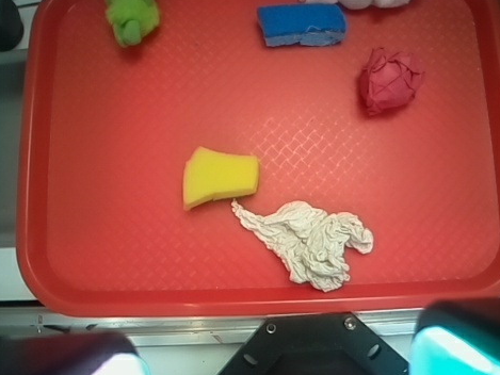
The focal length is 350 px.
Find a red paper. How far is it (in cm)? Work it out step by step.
Location: (388, 80)
Opposite edges: (372, 116), (402, 52)
Size in pixels = √((402 - 372)² + (116 - 52)²) = 71 px
Physical size ≈ 5.9 cm
Depth = focal length · physical size / size in pixels = 350 · 5.9 / 71 = 29.1 cm
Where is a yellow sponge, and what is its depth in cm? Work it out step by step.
Location: (219, 178)
Opposite edges: (183, 178), (258, 178)
Size in pixels = 258 - 183 = 75 px
Physical size ≈ 6.0 cm
Depth = focal length · physical size / size in pixels = 350 · 6.0 / 75 = 28.0 cm
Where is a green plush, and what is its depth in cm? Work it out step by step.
Location: (131, 4)
Opposite edges: (106, 10), (156, 2)
Size in pixels = √((156 - 106)² + (10 - 2)²) = 51 px
Physical size ≈ 4.3 cm
Depth = focal length · physical size / size in pixels = 350 · 4.3 / 51 = 29.5 cm
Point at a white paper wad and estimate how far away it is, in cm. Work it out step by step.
Location: (308, 239)
Opposite edges: (289, 277), (307, 203)
Size in pixels = √((307 - 289)² + (277 - 203)²) = 76 px
Physical size ≈ 6.3 cm
Depth = focal length · physical size / size in pixels = 350 · 6.3 / 76 = 29.0 cm
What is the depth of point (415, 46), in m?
0.307
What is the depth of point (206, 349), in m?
0.286
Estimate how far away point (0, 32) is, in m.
0.291
